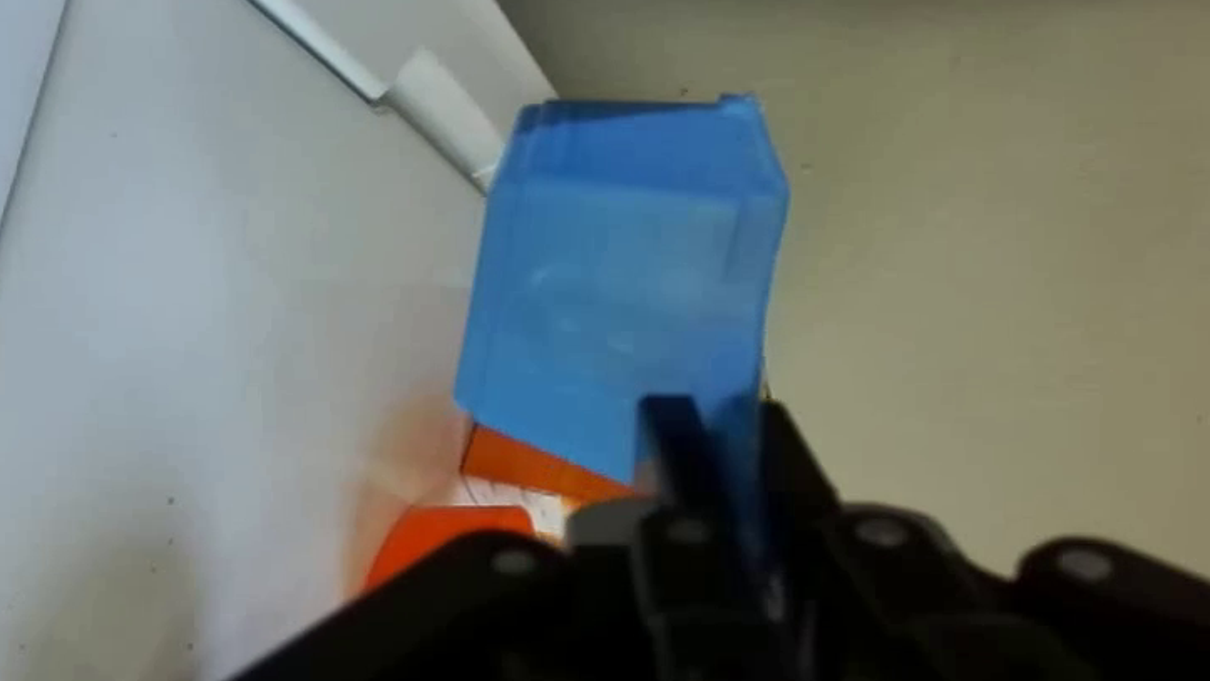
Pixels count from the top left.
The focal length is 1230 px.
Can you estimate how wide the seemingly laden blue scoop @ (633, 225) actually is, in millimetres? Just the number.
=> 43
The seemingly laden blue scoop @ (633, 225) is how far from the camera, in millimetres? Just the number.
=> 176
